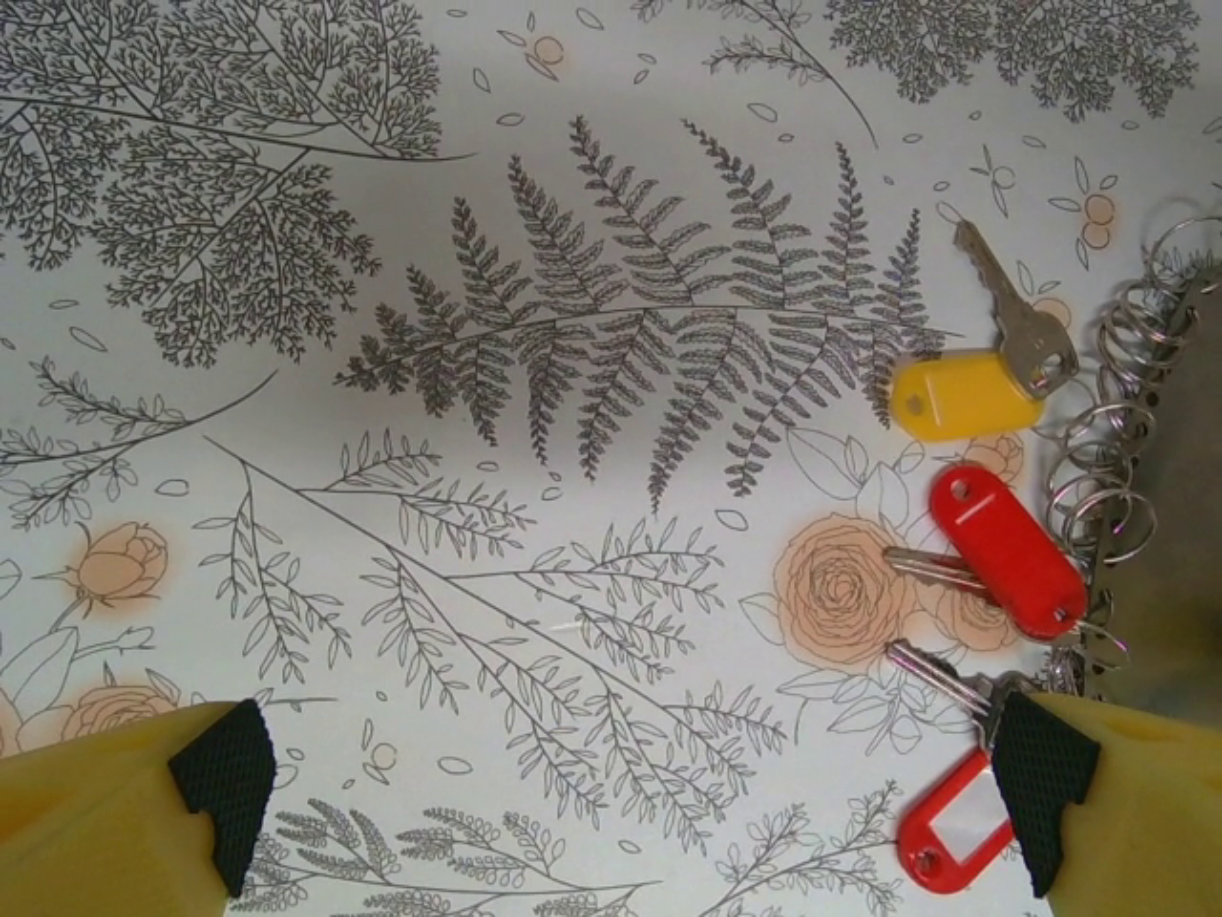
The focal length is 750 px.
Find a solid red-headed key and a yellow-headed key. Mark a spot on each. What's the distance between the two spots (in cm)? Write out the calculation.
Solid red-headed key: pixel (1007, 547), depth ≈ 19.0 cm
Yellow-headed key: pixel (965, 396), depth ≈ 19.5 cm
Gap in the image plane ≈ 4.0 cm
Depth gap = 19.5 - 19.0 = 0.5 cm
Total distance = √(gap in the image plane² + depth gap²) = √(4.0² + 0.5²) = 4.0 cm
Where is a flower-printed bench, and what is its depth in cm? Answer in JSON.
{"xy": [289, 480], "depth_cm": 17.5}
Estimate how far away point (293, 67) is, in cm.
18.1
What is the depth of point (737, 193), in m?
0.198
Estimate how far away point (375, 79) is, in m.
0.184
